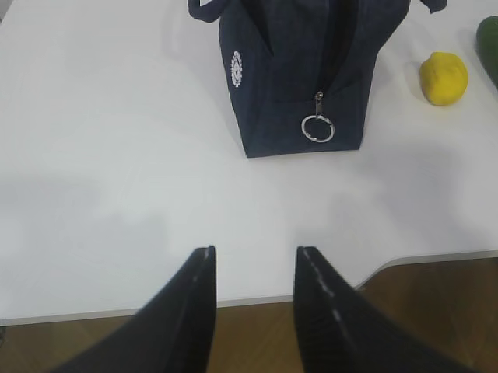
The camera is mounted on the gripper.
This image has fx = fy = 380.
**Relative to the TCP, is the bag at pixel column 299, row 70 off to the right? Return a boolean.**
True

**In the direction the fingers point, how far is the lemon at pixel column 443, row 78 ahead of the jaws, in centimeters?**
Approximately 34.3 centimeters.

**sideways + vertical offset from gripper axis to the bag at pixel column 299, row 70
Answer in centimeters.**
Right 3.8 centimeters; up 4.2 centimeters.

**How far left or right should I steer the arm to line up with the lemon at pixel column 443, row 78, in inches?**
Right 8.4 inches.

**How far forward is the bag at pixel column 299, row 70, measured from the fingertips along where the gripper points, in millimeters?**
Approximately 231 millimeters.

